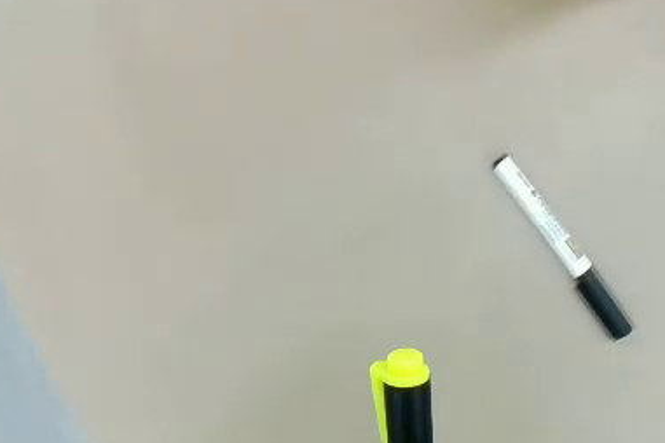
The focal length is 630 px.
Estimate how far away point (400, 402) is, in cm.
13.0
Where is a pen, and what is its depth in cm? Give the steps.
Pixel: (594, 292)
Endpoints: (501, 157), (625, 334)
Size in the image = √((625 - 501)² + (334 - 157)²) = 216 px
Actual size ≈ 13.7 cm
Depth = focal length · actual size / size in the image = 630 · 13.7 / 216 = 40.0 cm
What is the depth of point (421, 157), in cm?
38.3
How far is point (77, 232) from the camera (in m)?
0.40
